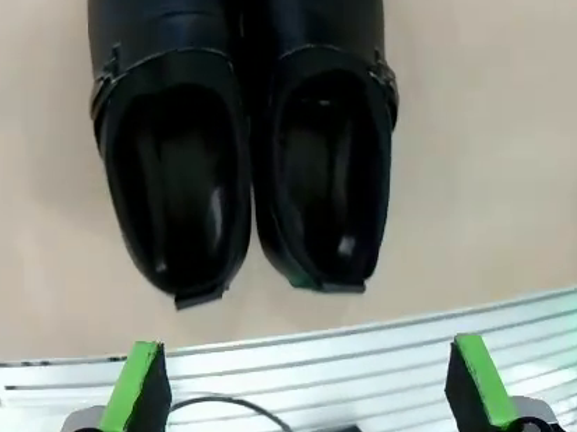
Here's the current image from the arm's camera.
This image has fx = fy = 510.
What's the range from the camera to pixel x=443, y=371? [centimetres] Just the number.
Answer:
57.3
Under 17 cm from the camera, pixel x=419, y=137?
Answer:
nope
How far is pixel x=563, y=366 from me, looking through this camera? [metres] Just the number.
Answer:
0.610
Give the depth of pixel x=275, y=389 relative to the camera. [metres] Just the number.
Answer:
0.535
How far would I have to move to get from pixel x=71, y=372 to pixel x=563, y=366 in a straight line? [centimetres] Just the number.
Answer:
62.4
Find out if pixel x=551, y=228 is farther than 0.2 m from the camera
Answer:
yep
